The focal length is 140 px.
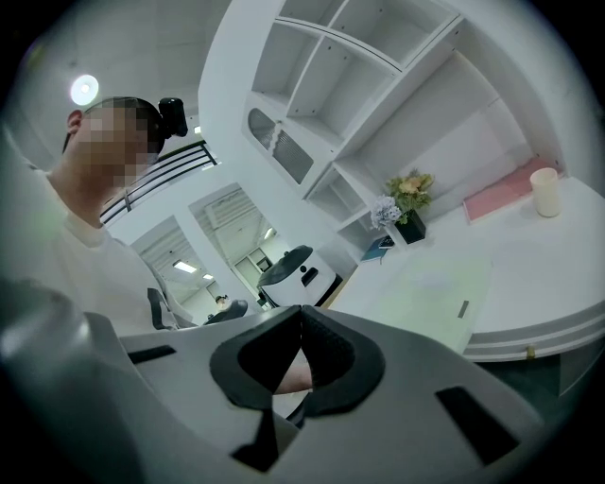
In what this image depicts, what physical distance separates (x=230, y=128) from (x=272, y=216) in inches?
46.24

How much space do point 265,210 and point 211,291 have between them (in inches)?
160.05

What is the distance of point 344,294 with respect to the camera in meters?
0.632

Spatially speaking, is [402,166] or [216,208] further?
[216,208]

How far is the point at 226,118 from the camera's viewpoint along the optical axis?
1217 mm

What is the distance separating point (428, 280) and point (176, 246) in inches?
133.90

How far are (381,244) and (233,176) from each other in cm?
208.5

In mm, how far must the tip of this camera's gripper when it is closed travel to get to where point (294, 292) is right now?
929

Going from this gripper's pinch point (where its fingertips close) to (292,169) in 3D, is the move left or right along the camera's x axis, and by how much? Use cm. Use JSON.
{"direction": "left", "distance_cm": 4.8}

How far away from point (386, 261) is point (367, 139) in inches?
22.53

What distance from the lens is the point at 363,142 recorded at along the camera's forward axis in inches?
22.16

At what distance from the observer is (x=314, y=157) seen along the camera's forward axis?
0.567 metres

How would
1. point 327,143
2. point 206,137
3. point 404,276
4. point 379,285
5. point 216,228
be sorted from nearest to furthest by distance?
point 404,276 → point 379,285 → point 327,143 → point 206,137 → point 216,228

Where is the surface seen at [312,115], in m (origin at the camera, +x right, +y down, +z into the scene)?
(0.049, -0.643, 0.630)

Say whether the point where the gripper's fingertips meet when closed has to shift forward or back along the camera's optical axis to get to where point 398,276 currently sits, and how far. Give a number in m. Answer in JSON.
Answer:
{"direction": "forward", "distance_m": 0.347}

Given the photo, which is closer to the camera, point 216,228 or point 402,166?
point 402,166

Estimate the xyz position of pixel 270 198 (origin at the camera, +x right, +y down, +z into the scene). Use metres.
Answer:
(-0.362, -0.419, 1.552)

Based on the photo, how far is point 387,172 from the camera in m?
0.613

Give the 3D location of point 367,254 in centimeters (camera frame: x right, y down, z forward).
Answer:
(35.6, 10.2, 75.6)

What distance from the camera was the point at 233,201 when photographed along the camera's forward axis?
2544 mm

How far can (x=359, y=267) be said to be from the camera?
74.3cm

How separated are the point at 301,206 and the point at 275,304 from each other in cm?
87.3

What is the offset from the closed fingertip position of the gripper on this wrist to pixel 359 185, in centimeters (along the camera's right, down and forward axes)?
(24.1, -26.4, 44.9)

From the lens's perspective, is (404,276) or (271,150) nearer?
(404,276)

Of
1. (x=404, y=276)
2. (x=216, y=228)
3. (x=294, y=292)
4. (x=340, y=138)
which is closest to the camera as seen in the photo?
(x=404, y=276)

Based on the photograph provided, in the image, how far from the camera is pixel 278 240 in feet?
14.239

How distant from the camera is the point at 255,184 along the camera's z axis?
5.284ft
